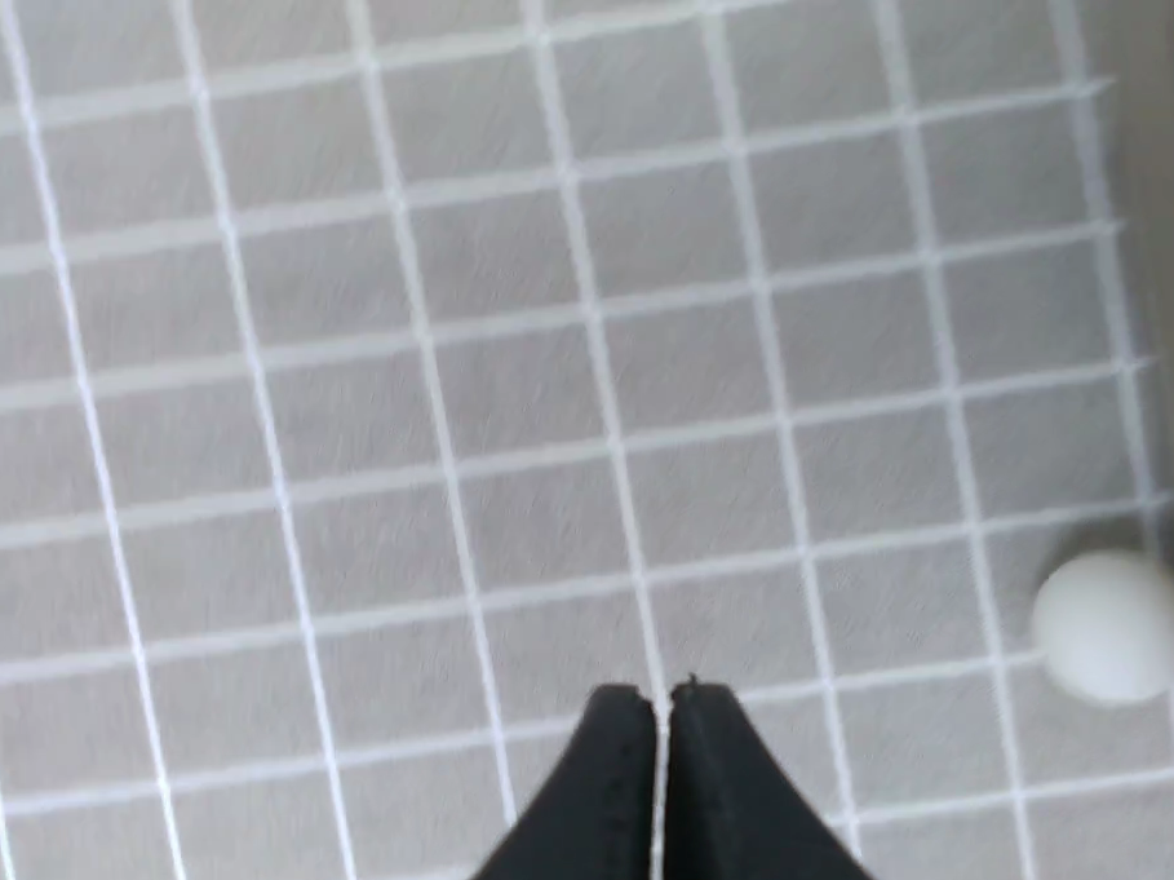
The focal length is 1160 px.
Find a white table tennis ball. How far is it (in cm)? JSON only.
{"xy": [1115, 628], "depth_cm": 31.1}
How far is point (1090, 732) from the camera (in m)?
0.325
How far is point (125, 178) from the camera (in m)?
0.320
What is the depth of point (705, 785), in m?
0.093
